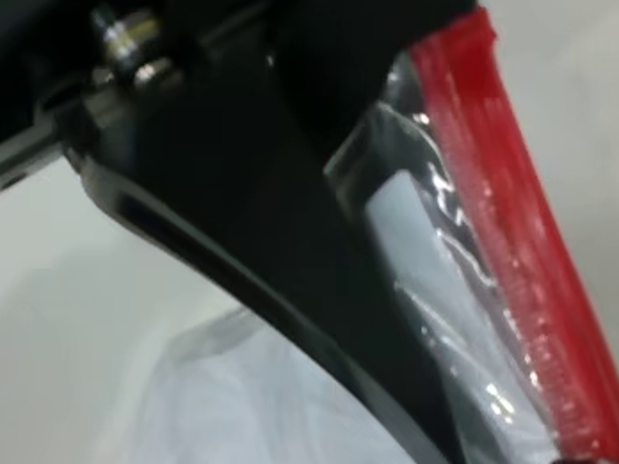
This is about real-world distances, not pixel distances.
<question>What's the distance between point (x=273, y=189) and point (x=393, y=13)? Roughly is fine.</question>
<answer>It comes to 29 millimeters.</answer>
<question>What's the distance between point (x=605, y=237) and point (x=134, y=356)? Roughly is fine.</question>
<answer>It comes to 159 millimeters.</answer>
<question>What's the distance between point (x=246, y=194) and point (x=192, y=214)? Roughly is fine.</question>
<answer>It comes to 8 millimeters.</answer>
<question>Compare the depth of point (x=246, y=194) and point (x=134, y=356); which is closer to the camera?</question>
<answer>The closer one is point (x=246, y=194).</answer>
